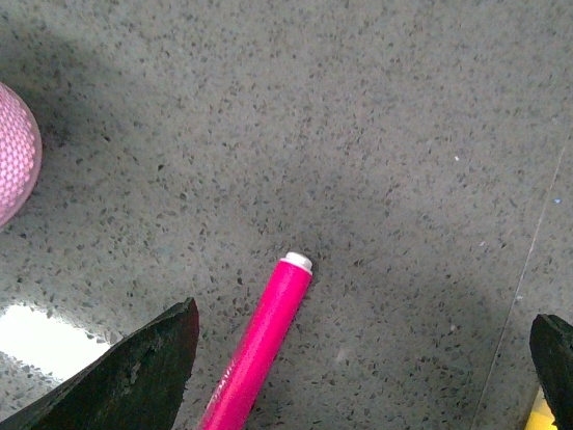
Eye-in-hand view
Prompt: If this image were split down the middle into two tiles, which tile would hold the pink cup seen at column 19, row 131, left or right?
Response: left

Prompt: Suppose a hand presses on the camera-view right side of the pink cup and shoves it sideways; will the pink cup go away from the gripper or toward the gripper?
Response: away from the gripper

